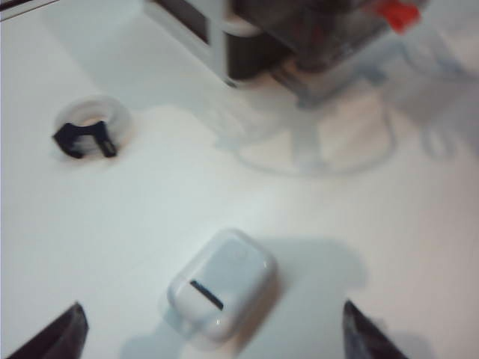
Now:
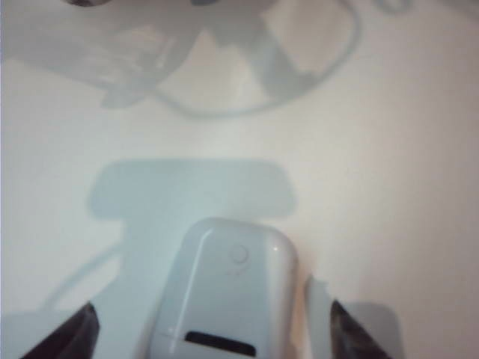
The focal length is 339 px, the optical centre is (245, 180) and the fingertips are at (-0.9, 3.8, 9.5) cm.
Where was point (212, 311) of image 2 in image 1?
[211, 276]
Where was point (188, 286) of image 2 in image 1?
[206, 257]
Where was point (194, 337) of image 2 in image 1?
[195, 284]
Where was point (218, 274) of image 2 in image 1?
[224, 259]
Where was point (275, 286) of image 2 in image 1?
[251, 279]
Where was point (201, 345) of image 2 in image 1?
[197, 289]
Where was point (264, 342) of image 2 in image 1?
[230, 304]
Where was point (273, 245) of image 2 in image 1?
[263, 259]
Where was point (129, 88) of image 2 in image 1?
[232, 142]
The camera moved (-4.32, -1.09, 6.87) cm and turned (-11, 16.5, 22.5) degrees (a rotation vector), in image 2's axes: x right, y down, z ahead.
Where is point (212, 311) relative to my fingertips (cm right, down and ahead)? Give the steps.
Match in image 1: (211, 276)
Lens distortion: small
With the camera's turn undone = (211, 276) rotated by (11, -16.5, -22.5) degrees = (141, 238)
Parallax in y = 238 - 311 = -73 px
Pixels from centre = 238 - 180 = 58 px
Depth = (focal length * move down - pixels from centre * move ahead) / parallax = (339 * (-1.09) - 58 * 6.87) / (-73) = (-369.51 - 398.46) / (-73) = -767.97 / (-73) = 10.5 cm
Right of the camera = (x - centre x) * depth / focal length = (212 - 245) * 10.5 / 339 = -1.0 cm
Down from the camera = (y - centre y) * depth / focal length = (311 - 180) * 10.5 / 339 = 4.1 cm
Offset = (right, down, depth) - fingertips = (-1.0, 4.1, 10.5) - (-0.9, 3.8, 9.5) = (-0.1, 0.3, 1.0) cm
Between the fingers? maybe
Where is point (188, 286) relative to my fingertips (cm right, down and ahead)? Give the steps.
Match in image 1: (206, 257)
Lens distortion: small
With the camera's turn undone = (206, 257) rotated by (11, -16.5, -22.5) degrees = (128, 223)
Parallax in y = 223 - 286 = -63 px
Pixels from centre = 223 - 180 = 43 px
Depth = (focal length * move down - pixels from centre * move ahead) / parallax = (339 * (-1.09) - 43 * 6.87) / (-63) = (-369.51 - 295.41) / (-63) = -664.92 / (-63) = 10.6 cm
Right of the camera = (x - centre x) * depth / focal length = (188 - 245) * 10.6 / 339 = -1.8 cm
Down from the camera = (y - centre y) * depth / focal length = (286 - 180) * 10.6 / 339 = 3.3 cm
Offset = (right, down, depth) - fingertips = (-1.8, 3.3, 10.6) - (-0.9, 3.8, 9.5) = (-0.9, -0.5, 1.1) cm
Between the fingers? maybe
